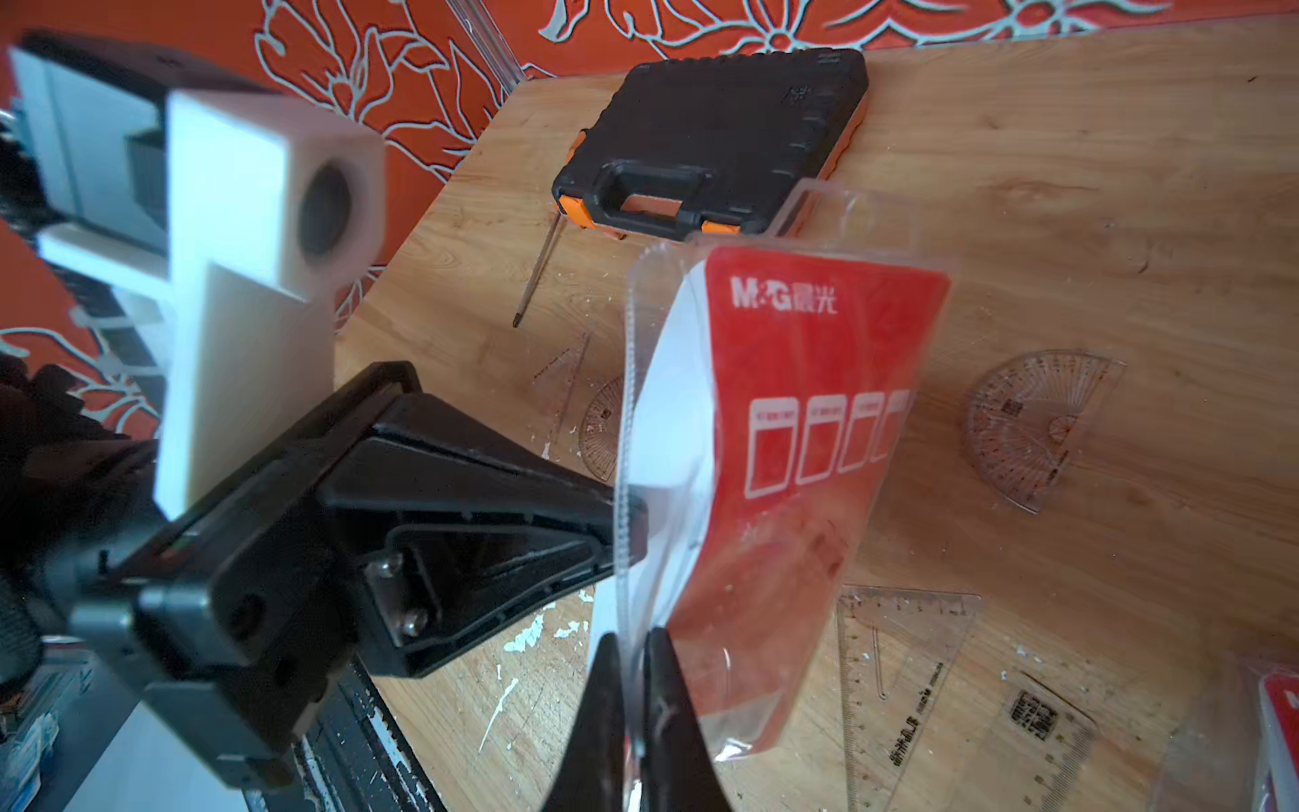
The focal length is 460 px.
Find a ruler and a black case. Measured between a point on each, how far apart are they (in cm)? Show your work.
Ruler: at (904, 630), depth ≈ 25.1 cm
Black case: at (710, 133), depth ≈ 41.4 cm
Difference in the image plane ≈ 35.2 cm
Depth difference = 41.4 − 25.1 = 16.3 cm
Distance = √(difference in the image plane² + depth difference²) = √(35.2² + 16.3²) = 38.8 cm
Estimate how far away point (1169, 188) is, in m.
0.29
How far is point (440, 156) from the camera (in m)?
0.77
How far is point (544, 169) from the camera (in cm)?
62.8
